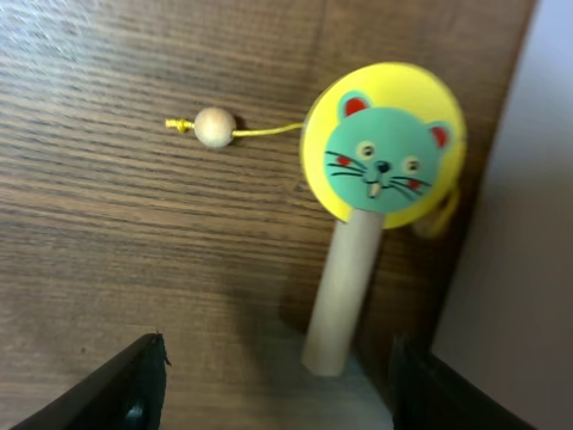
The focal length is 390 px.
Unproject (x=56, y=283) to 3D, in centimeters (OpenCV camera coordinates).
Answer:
(-7.7, 2.3, 12.8)

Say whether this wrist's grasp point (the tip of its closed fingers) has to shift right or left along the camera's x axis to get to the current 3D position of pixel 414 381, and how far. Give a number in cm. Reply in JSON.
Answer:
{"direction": "right", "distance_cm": 2.9}

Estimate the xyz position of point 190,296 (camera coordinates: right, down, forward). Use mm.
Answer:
(-34, 29, 135)

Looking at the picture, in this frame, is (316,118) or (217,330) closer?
(316,118)

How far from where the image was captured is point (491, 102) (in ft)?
0.414

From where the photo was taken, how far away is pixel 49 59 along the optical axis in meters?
0.106

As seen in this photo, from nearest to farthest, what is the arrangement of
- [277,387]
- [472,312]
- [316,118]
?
[316,118], [472,312], [277,387]

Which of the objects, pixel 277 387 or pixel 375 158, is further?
pixel 277 387

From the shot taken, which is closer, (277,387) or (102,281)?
(102,281)

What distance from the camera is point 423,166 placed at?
4.73 inches

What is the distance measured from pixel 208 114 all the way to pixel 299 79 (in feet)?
0.097

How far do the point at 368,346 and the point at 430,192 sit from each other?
67mm

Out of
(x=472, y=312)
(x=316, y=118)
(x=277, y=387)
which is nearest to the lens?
(x=316, y=118)

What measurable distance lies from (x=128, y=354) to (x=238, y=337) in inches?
2.70

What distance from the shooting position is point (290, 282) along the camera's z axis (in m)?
0.139

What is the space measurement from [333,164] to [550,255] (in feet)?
0.209

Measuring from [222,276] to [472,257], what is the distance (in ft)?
0.288

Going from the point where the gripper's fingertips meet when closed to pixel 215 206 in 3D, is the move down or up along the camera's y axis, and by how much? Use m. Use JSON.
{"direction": "up", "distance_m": 0.037}

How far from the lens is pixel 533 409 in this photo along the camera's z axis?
10.4 centimetres

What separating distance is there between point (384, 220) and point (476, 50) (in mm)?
60

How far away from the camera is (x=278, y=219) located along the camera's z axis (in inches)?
5.13

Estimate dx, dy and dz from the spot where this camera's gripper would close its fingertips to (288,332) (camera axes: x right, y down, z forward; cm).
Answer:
(0.3, 1.0, 5.1)

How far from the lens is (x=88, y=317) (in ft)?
0.436

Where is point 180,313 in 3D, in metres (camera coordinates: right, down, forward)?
(-0.038, 0.035, 0.137)

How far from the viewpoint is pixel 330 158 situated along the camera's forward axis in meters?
0.116

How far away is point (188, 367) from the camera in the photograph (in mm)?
145

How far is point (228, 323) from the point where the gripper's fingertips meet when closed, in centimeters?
5.0
